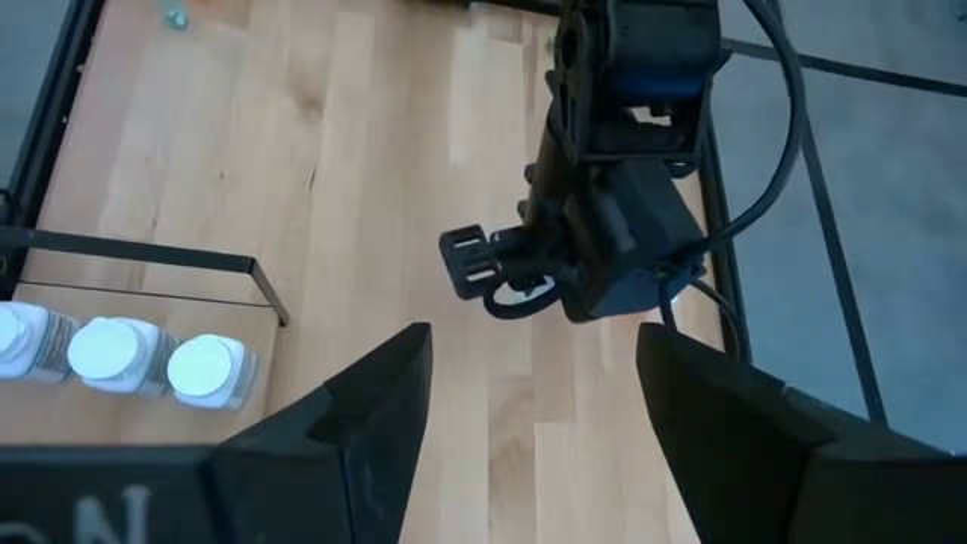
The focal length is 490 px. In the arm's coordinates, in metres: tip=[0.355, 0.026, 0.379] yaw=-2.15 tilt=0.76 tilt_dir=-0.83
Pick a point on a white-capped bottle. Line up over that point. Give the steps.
White-capped bottle: at (38, 330)
Where the gripper would land: (397, 435)
Gap right in the picture ≈ -0.252 m
Gap up in the picture ≈ 0.059 m
Picture right, in the arm's axes = (cos(yaw), sin(yaw)) = (cos(-2.15), sin(-2.15)) = (-0.547, -0.837)
Picture up, in the arm's axes = (-sin(yaw), cos(yaw)) = (0.837, -0.547)
Move = gap right × picture right + gap up × picture up = -0.252 × (-0.547, -0.837) + 0.059 × (0.837, -0.547) = (0.187, 0.179) m
Target = tip + move = (0.355, 0.026) + (0.187, 0.179) = (0.542, 0.205) m
Distance to move = √(0.187² + 0.179²) = 0.259 m
Lined up to begin with (within 0.02 m)? 0.259 ≥ 0.02, so no
